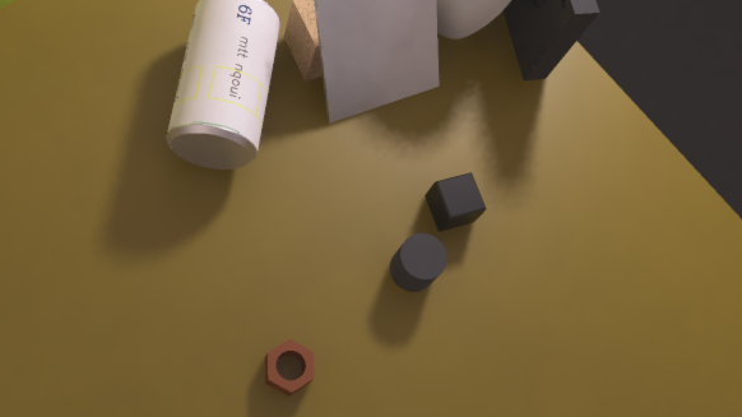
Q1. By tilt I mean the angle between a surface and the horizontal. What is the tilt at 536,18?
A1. 90°

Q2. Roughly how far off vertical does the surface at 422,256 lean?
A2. 90°

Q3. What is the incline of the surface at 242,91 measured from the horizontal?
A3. 26°

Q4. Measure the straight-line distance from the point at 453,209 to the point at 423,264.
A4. 2.0 inches

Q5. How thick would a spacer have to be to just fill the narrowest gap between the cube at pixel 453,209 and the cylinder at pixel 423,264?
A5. 0.8 inches

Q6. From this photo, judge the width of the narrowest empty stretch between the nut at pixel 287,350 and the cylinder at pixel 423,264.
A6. 3.4 inches

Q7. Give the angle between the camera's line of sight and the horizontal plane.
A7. 65°

